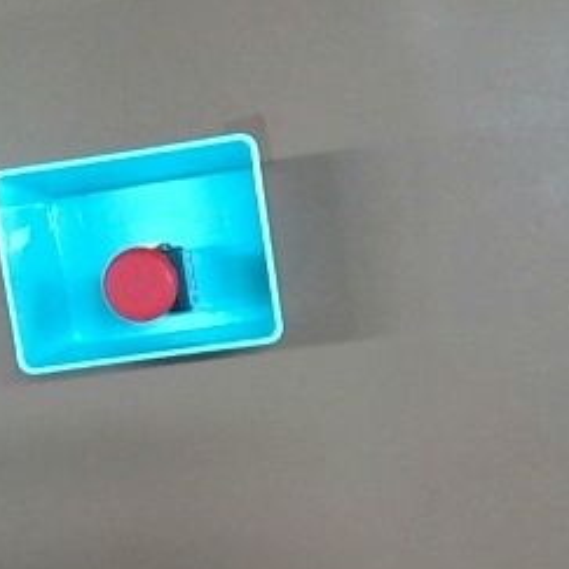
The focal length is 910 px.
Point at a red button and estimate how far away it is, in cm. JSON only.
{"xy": [139, 275], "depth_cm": 46.8}
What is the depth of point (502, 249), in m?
0.53
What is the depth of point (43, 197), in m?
0.53
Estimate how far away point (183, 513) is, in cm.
56.7
